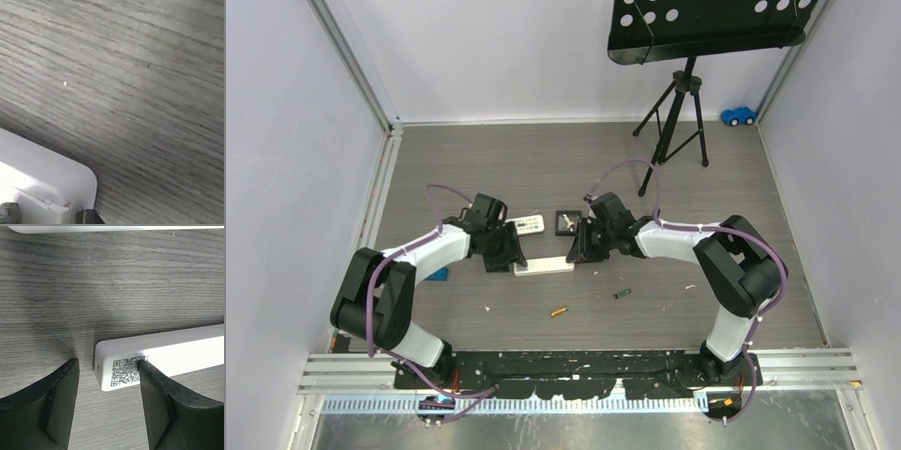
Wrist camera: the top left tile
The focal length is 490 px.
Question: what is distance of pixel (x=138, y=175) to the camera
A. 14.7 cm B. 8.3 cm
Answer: A.

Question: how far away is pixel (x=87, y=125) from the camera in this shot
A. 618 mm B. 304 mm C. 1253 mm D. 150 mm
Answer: D.

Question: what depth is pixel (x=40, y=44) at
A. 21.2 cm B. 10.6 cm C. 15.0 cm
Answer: C.

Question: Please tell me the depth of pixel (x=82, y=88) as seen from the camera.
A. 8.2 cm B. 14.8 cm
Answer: B.

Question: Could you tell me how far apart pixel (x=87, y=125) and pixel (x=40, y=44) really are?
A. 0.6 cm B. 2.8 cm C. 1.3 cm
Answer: B.

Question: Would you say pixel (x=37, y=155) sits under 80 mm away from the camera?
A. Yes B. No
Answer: B.

